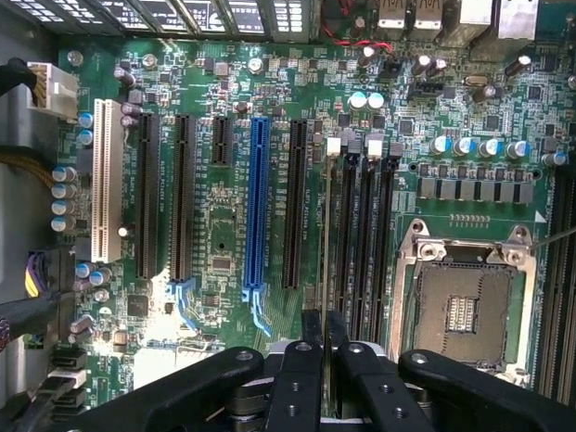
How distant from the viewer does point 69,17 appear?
0.180 meters

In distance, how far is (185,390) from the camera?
86mm

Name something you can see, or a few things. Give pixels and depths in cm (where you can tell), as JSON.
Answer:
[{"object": "CPU socket", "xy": [463, 304], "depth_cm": 19.9}, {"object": "ram", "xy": [326, 236]}]

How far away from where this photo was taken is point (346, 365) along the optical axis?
0.102 metres

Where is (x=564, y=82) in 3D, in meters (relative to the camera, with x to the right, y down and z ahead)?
(0.146, -0.071, 0.191)

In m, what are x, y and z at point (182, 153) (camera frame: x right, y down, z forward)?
(-0.055, -0.033, 0.192)

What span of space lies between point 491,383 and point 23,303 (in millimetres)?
168

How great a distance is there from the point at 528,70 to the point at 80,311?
0.918 feet

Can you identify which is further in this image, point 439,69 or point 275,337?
point 275,337

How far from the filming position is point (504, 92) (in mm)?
192

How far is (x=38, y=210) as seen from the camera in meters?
0.197

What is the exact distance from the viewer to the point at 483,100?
0.623 ft

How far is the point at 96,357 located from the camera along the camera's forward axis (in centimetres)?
20.9

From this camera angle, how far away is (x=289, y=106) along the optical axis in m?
0.197

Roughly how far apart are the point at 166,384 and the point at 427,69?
0.607 feet

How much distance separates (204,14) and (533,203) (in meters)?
0.200
